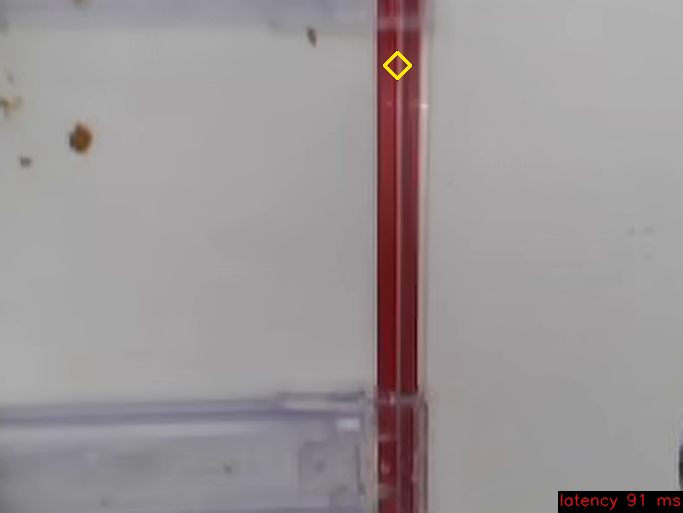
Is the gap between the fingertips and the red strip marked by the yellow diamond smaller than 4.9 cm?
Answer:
No
